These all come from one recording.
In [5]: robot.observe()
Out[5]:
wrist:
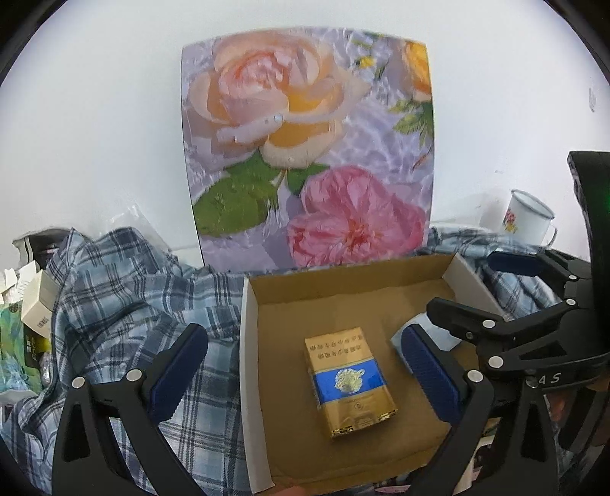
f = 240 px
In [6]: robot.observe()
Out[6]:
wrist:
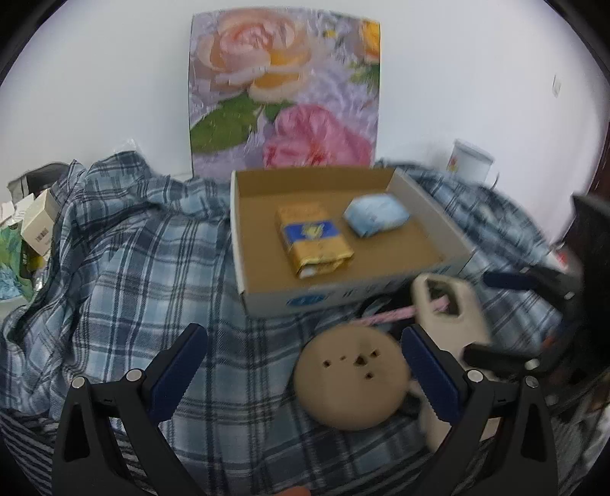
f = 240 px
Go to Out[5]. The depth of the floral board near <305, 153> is 23.2 centimeters.
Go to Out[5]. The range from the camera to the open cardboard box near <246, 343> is 16.8 centimeters.
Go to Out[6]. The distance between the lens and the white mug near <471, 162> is 36.3 centimeters.
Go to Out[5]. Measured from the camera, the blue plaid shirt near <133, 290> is 21.1 centimeters away.
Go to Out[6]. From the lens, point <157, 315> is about 17.6 centimeters away.
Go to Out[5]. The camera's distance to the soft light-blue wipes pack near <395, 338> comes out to 18.7 centimeters.
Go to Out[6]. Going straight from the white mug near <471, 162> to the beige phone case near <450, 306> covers 38.1 centimeters.
